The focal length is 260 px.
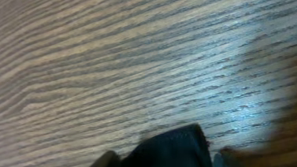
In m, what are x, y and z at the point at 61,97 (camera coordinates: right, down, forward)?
(-0.045, 0.007, 0.135)

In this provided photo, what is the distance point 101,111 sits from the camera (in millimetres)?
124

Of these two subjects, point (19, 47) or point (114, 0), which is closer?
point (114, 0)

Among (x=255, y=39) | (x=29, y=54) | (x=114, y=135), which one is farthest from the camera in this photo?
(x=29, y=54)

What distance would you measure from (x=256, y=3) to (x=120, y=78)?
0.216 ft

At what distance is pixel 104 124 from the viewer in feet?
0.404

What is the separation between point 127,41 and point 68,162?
0.221 ft

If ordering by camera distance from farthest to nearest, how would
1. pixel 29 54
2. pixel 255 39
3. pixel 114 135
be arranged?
pixel 29 54 > pixel 114 135 > pixel 255 39

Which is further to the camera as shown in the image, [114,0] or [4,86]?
[4,86]

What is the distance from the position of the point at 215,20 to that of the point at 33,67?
101 millimetres

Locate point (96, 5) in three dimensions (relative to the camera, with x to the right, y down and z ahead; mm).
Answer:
(-25, -38, 126)

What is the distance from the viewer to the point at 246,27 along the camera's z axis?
0.095 m

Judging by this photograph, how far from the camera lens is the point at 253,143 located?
9.4 cm

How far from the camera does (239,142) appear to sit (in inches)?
3.77

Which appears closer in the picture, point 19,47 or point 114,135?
point 114,135

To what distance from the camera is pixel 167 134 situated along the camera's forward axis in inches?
4.27

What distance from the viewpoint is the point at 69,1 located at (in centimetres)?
13.4

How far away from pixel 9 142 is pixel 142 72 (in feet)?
0.307

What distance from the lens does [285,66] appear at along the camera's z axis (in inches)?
3.49

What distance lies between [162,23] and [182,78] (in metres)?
0.026

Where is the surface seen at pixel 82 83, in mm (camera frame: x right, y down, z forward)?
(-32, 0, 129)

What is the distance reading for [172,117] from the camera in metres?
0.108

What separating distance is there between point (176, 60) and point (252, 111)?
3.7cm
